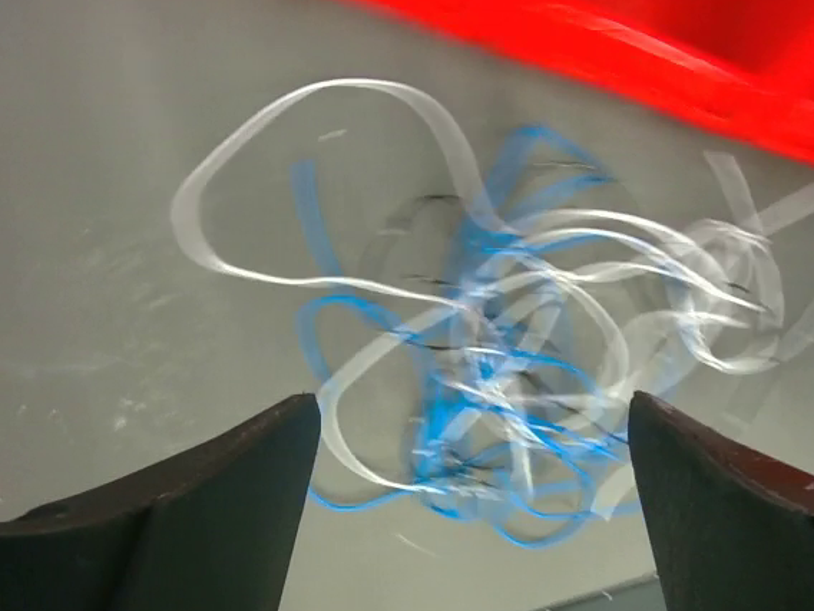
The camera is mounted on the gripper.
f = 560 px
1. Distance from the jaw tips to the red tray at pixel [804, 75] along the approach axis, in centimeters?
14.0 cm in the pointing direction.
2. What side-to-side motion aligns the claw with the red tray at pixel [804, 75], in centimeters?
From here, 13.2 cm to the right.
